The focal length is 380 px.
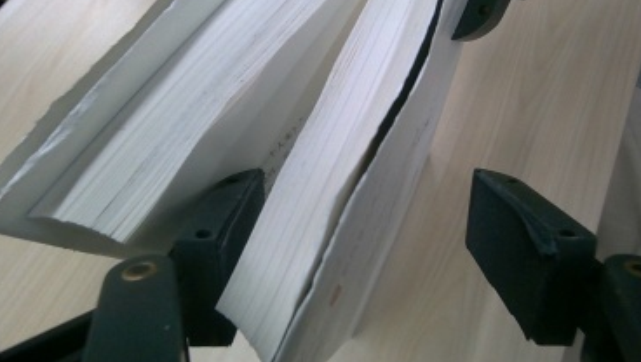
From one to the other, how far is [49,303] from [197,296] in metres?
0.286

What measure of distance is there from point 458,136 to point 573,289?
241 mm

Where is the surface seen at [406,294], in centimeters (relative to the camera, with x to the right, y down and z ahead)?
(5.9, 7.7, 25.6)

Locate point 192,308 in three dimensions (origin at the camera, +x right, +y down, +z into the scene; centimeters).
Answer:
(-2.5, 2.5, 7.4)

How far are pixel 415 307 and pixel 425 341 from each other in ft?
0.072

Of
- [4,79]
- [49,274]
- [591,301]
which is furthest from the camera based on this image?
[4,79]

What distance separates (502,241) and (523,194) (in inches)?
0.44

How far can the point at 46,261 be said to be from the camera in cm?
29.8

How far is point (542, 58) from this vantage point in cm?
30.1

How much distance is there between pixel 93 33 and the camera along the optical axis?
0.379 metres

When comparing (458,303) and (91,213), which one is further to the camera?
(458,303)

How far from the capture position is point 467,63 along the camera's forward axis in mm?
310

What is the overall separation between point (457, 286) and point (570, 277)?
0.669ft

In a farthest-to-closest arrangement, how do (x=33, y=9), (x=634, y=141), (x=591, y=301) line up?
(x=33, y=9) → (x=634, y=141) → (x=591, y=301)

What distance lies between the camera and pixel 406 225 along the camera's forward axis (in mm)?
272

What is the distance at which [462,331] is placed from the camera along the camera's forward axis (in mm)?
243

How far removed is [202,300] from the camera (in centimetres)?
7.4

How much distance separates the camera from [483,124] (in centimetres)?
28.9

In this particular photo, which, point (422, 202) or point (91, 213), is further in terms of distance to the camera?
point (422, 202)

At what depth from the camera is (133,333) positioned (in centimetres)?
5.3

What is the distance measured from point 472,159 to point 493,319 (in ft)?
0.371

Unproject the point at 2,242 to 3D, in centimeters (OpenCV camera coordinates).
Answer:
(-25.4, 4.9, 30.9)

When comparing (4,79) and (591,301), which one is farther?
(4,79)
